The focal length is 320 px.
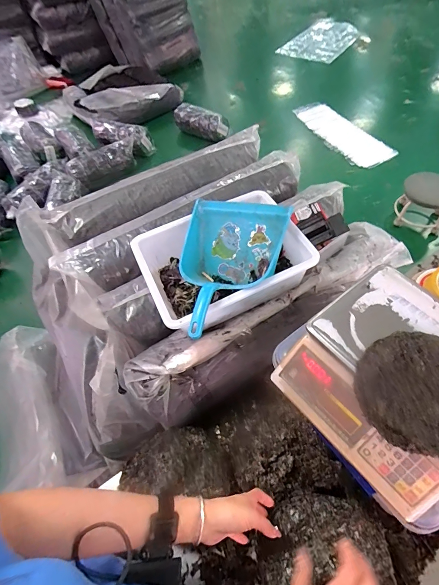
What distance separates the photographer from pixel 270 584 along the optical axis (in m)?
0.454

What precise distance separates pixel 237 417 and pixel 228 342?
19.6 cm

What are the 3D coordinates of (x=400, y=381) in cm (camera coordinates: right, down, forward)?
(27.4, 13.6, 45.4)

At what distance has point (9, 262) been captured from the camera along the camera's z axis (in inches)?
82.21

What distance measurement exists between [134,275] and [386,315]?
0.620 meters

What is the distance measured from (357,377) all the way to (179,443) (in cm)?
39.2

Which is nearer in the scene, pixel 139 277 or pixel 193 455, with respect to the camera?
pixel 193 455

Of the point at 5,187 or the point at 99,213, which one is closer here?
the point at 99,213

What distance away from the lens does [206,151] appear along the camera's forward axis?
1.086 metres

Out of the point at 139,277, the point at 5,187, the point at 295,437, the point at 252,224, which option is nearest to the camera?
the point at 295,437

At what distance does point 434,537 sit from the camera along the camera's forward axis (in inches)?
22.03

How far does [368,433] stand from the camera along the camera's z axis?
49.2cm

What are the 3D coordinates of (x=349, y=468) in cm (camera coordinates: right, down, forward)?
(24.4, 33.2, 56.3)

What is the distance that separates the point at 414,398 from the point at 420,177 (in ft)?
5.319

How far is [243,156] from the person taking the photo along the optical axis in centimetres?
110.9

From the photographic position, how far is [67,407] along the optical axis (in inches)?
47.36

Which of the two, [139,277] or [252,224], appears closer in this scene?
[252,224]

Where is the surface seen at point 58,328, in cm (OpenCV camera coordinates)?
(-45.6, 10.7, 95.2)

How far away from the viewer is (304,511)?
50.0 centimetres

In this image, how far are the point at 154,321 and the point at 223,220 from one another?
0.289m

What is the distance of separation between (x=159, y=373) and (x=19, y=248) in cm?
189.4

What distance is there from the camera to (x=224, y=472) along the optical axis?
61.9cm

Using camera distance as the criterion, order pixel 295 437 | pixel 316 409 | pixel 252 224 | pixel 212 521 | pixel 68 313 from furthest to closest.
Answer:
1. pixel 68 313
2. pixel 252 224
3. pixel 295 437
4. pixel 316 409
5. pixel 212 521
